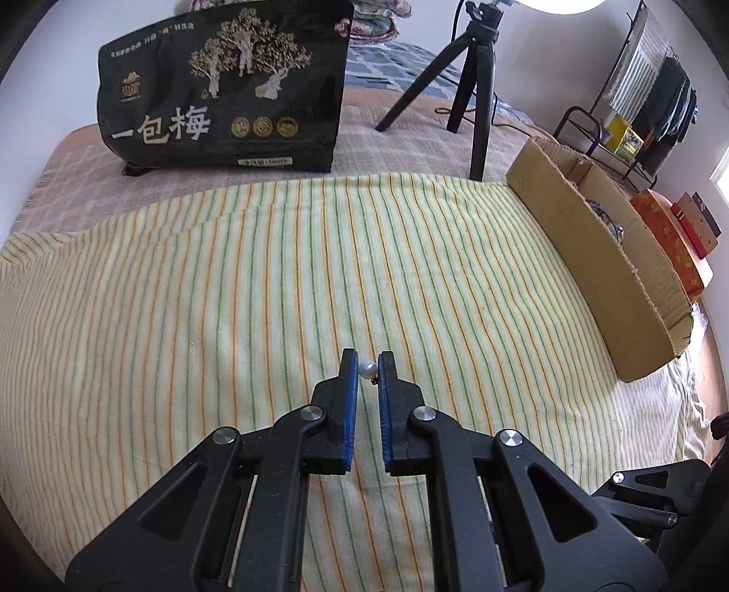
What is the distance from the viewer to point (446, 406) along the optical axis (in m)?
0.135

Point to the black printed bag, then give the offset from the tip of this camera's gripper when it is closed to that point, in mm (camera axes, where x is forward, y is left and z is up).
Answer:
[223,87], offset (24, 108, 187)

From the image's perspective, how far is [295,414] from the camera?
2.99 inches

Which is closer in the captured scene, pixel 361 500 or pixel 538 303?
pixel 361 500

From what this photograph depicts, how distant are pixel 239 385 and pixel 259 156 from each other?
176 millimetres

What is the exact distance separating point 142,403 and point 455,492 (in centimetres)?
14.8

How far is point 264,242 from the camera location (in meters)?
0.171

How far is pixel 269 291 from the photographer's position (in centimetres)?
15.4

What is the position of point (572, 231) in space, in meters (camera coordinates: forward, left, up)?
(0.197, -0.186, 0.050)

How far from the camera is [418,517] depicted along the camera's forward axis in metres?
0.102

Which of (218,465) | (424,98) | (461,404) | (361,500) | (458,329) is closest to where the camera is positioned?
(218,465)

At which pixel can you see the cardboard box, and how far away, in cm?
(602,256), 17.0 cm

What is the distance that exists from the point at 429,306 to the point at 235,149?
0.192m

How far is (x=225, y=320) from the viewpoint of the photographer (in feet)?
0.456

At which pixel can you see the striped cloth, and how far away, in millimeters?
[228, 297], 146 millimeters

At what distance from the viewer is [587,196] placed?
0.968 ft

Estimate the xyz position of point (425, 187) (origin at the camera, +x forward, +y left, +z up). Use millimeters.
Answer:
(227, -52, 85)

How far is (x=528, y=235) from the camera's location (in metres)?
0.226

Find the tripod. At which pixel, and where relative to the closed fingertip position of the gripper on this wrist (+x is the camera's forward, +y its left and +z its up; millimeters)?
(485,97), offset (83, -119, 222)

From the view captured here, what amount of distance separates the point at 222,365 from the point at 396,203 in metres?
0.167

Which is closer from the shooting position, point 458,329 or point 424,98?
point 458,329
